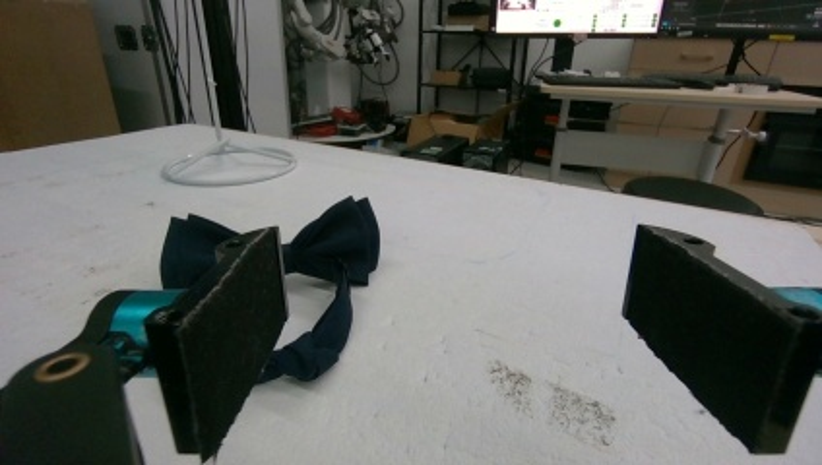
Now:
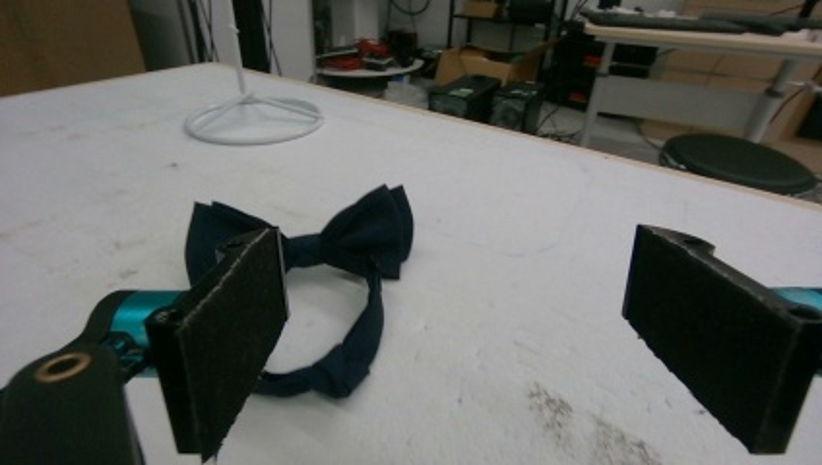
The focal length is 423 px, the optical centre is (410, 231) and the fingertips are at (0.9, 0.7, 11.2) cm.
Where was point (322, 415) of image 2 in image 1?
[292, 397]
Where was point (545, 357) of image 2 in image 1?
[506, 340]
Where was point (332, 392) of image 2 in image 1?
[302, 373]
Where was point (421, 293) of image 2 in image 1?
[389, 295]
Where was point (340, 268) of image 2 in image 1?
[310, 275]
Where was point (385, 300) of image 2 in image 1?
[354, 301]
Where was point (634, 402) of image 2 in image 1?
[589, 371]
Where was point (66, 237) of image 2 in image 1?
[41, 265]
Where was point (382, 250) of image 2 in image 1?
[351, 259]
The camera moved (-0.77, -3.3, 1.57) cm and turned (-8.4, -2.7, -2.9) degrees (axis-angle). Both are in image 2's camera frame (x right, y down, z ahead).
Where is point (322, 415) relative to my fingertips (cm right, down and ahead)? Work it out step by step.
Match in image 1: (292, 397)
Lens distortion: small
Corrected for the turn = (292, 397) rotated by (8.4, 2.7, 2.9) degrees = (312, 322)
Parallax in y = 322 − 415 = -93 px
Pixels from centre = 322 − 231 = 91 px
Depth = (focal length × move down − pixels from centre × move ahead) / parallax = (423 × (-3.3) − 91 × 1.57) / (-93) = (-1395.9 − 142.87) / (-93) = -1538.77 / (-93) = 16.5 cm
Right of the camera = (x − centre x) × depth / focal length = (322 − 410) × 16.5 / 423 = -3.4 cm
Down from the camera = (y − centre y) × depth / focal length = (415 − 231) × 16.5 / 423 = 7.2 cm
From the fingertips = (right, down, depth) − fingertips = (-3.4, 7.2, 16.5) − (0.9, 0.7, 11.2) = (-4.3, 6.5, 5.3) cm
Between the fingers? no
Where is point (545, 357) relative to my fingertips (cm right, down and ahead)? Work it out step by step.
Match in image 1: (506, 340)
Lens distortion: small
Corrected for the turn = (506, 340) rotated by (8.4, 2.7, 2.9) degrees = (520, 282)
Parallax in y = 282 − 357 = -75 px
Pixels from centre = 282 − 231 = 51 px
Depth = (focal length × move down − pixels from centre × move ahead) / parallax = (423 × (-3.3) − 51 × 1.57) / (-75) = (-1395.9 − 80.07) / (-75) = -1475.97 / (-75) = 19.7 cm
Right of the camera = (x − centre x) × depth / focal length = (545 − 410) × 19.7 / 423 = 6.3 cm
Down from the camera = (y − centre y) × depth / focal length = (357 − 231) × 19.7 / 423 = 5.9 cm
From the fingertips = (right, down, depth) − fingertips = (6.3, 5.9, 19.7) − (0.9, 0.7, 11.2) = (5.4, 5.2, 8.5) cm
Between the fingers? no
